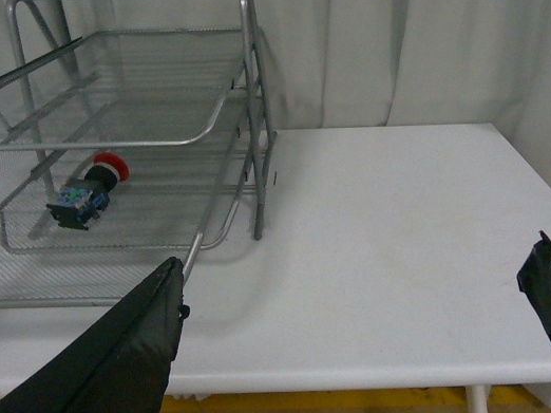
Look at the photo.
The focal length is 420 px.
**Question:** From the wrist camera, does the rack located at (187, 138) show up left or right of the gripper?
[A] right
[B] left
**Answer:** [B] left

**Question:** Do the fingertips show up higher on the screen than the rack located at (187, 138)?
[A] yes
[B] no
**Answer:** [B] no

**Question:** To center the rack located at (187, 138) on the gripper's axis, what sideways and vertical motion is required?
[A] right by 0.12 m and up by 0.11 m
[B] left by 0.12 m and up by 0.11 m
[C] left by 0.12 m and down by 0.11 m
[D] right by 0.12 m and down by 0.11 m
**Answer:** [C] left by 0.12 m and down by 0.11 m

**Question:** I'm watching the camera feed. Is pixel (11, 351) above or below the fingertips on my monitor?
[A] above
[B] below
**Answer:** [B] below

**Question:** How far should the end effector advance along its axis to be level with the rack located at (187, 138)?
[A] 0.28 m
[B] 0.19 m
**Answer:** [A] 0.28 m

